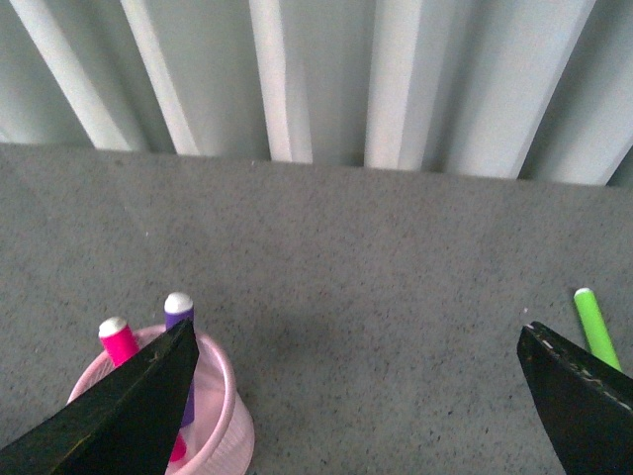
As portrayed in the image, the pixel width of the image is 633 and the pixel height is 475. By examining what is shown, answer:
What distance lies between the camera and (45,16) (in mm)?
393

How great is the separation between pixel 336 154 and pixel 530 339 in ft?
1.447

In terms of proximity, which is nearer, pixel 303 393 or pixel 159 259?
pixel 303 393

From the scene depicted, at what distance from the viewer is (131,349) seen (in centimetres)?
20.7

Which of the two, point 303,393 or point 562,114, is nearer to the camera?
point 303,393

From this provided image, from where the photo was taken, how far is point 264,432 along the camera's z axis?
29.8 cm

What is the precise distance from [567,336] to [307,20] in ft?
1.263

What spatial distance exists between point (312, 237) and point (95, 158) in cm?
34.7

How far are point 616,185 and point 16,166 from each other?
0.796 m

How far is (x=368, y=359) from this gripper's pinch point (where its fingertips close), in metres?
0.254

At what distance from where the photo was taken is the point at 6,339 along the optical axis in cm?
36.3

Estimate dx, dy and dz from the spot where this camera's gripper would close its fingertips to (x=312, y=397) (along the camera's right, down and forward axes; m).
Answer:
(-0.012, 0.102, 0.216)

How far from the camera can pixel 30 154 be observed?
22.35 inches

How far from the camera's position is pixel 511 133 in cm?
43.0

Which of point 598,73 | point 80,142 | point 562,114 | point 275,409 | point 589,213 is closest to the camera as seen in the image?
point 275,409

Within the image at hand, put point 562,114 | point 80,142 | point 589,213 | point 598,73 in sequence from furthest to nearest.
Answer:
point 80,142
point 589,213
point 562,114
point 598,73

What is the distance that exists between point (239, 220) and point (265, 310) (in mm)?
136

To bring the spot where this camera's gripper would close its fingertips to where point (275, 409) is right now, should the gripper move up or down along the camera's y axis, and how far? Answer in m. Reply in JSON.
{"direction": "down", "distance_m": 0.110}

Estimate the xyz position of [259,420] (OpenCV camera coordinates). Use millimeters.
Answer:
(-45, 138, 305)

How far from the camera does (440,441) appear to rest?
0.290m

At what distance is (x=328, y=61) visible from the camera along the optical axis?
425 mm

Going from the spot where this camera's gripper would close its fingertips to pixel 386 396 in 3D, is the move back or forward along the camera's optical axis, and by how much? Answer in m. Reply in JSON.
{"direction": "forward", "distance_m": 0.215}

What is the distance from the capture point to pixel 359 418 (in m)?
0.304

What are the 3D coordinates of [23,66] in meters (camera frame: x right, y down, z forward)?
(-0.354, -0.212, 0.470)

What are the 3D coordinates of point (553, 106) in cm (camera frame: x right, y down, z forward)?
(26.2, -15.1, 43.3)

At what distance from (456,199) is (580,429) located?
438 mm
